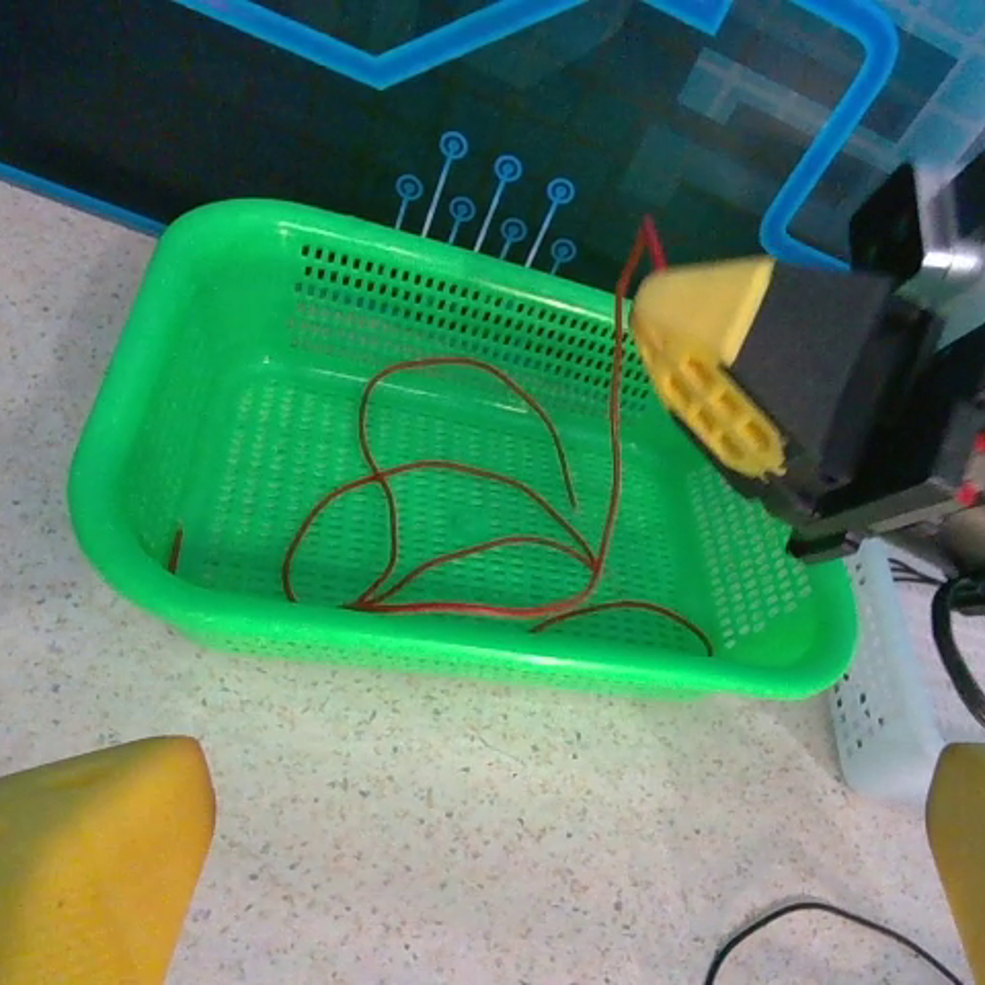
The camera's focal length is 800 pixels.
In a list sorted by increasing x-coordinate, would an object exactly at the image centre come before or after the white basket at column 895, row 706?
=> Before.
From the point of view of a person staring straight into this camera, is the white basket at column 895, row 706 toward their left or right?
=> Left.
